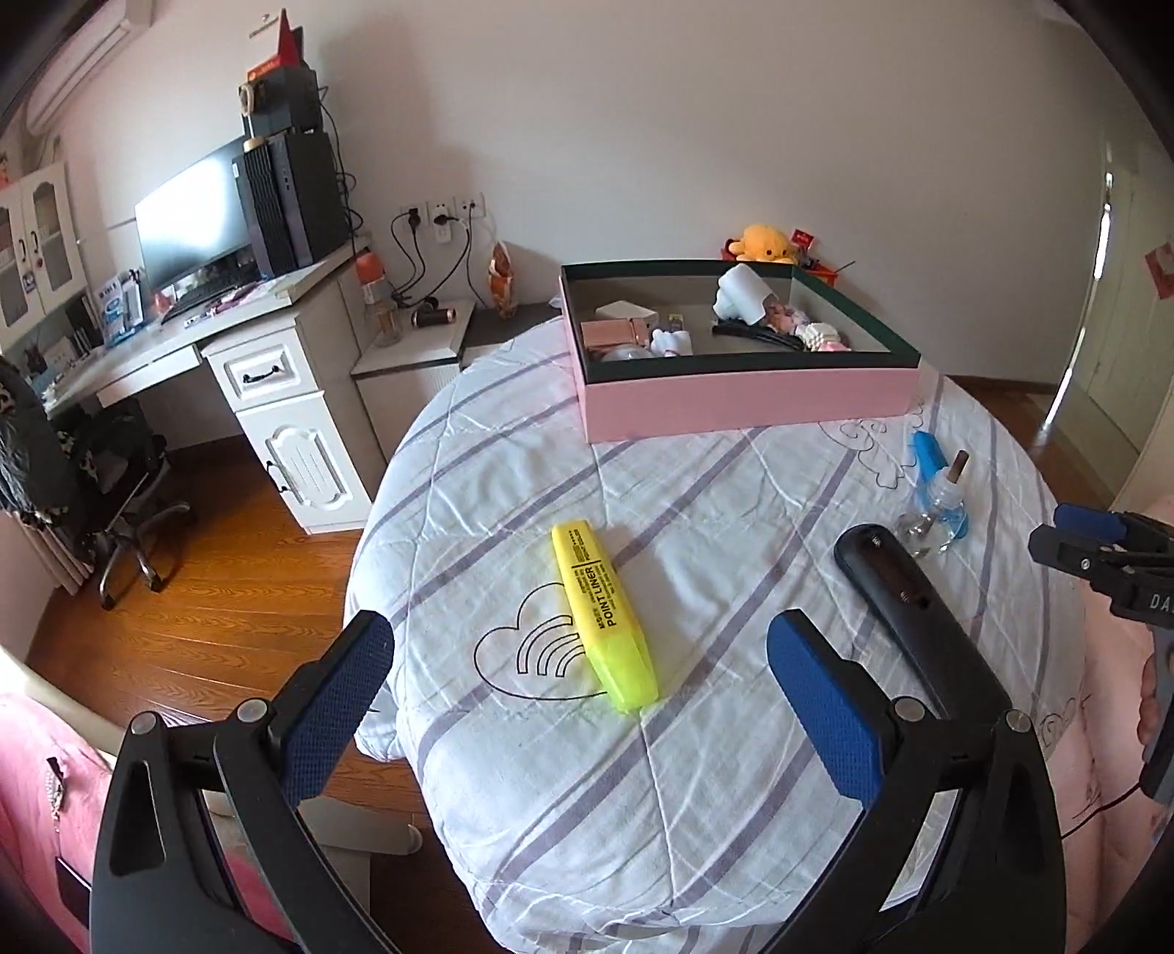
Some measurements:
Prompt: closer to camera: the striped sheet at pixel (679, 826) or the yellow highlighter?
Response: The striped sheet

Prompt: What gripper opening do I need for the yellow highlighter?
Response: 26 mm

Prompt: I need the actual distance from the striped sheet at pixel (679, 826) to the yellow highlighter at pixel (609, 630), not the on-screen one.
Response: 90 mm

